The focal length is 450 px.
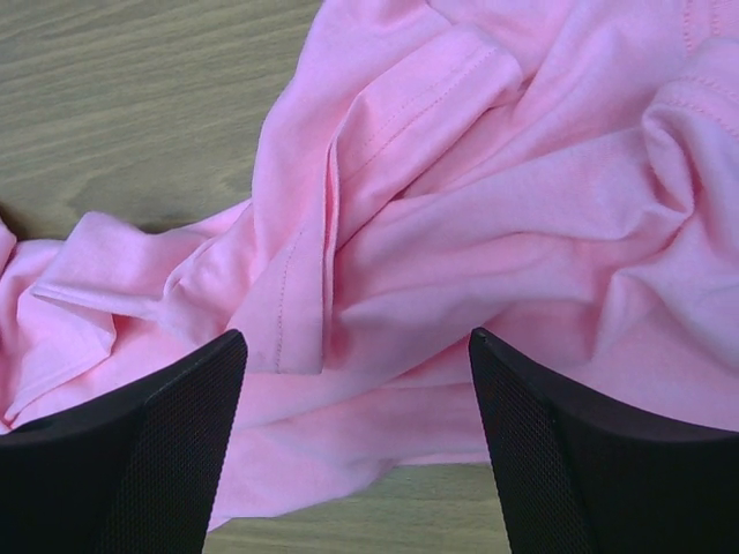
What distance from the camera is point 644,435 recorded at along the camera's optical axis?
63mm

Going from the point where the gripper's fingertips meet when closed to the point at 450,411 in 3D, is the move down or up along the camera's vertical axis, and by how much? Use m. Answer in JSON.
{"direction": "down", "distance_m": 0.035}

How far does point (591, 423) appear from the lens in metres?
0.07

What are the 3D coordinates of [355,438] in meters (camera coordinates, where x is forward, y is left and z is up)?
(0.194, 0.008, -0.068)

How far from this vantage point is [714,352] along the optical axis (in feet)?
0.48

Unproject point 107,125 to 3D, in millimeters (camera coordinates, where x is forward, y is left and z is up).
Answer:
(248, 146, 85)

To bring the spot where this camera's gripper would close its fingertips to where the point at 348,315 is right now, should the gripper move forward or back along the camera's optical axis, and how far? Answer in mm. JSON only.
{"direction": "forward", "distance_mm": 26}

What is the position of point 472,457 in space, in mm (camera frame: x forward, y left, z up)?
(193, -43, -76)

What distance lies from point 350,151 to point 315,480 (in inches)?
5.63

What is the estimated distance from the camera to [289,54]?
212 mm

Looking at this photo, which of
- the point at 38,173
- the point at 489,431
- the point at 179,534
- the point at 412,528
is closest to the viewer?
the point at 179,534

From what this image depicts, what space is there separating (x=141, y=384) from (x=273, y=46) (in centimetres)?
17.7

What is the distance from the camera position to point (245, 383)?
7.82 inches

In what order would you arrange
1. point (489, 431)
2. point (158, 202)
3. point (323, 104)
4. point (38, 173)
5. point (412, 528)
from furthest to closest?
point (38, 173) > point (158, 202) > point (412, 528) > point (323, 104) > point (489, 431)

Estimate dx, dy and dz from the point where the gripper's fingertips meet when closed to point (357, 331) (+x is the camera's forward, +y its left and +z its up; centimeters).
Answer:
(2.7, 0.0, -0.1)

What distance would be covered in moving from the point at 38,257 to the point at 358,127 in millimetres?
198

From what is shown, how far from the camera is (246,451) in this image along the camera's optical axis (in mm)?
211

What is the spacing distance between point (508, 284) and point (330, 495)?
0.403 ft

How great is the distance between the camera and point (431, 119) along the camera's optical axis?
0.17 meters

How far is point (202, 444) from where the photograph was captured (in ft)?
0.37

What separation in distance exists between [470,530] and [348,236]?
142 mm

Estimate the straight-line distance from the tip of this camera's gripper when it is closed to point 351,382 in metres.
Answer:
0.04

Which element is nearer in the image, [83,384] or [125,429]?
[125,429]

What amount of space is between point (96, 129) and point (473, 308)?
23.0 cm

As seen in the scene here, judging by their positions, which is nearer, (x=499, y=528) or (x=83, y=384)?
(x=499, y=528)

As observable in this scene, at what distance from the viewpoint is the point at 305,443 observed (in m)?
0.20

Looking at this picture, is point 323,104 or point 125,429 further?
point 323,104
